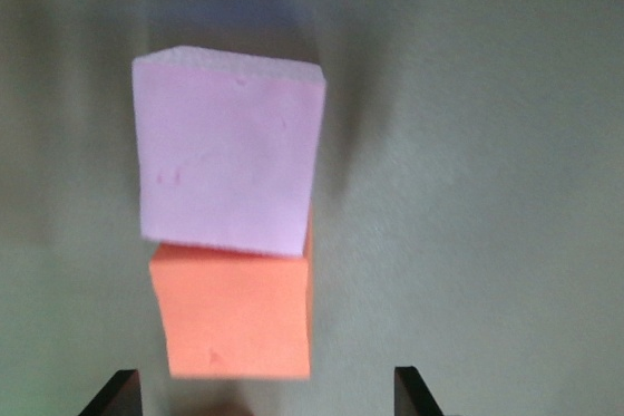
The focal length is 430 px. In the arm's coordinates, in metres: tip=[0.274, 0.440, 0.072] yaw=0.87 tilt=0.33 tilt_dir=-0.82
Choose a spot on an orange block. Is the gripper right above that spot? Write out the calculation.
Orange block: at (235, 309)
Going straight down, the gripper lands at: (272, 339)
Gap right in the image ≈ -0.014 m
Gap up in the image ≈ 0.015 m
Image right, in the arm's axes = (cos(yaw), sin(yaw)) = (cos(0.87), sin(0.87)) = (0.645, 0.764)
Image up, in the arm's axes = (-sin(yaw), cos(yaw)) = (-0.764, 0.645)
Move = gap right × image right + gap up × image up = -0.014 × (0.645, 0.764) + 0.015 × (-0.764, 0.645) = (-0.020, -0.001) m
Goal = tip + move = (0.274, 0.440) + (-0.020, -0.001) = (0.254, 0.439) m
Distance to move = √((-0.020)² + (-0.001)²) = 0.02002 m
Lined up (within 0.02 m)? 0.02002 ≥ 0.02, so no
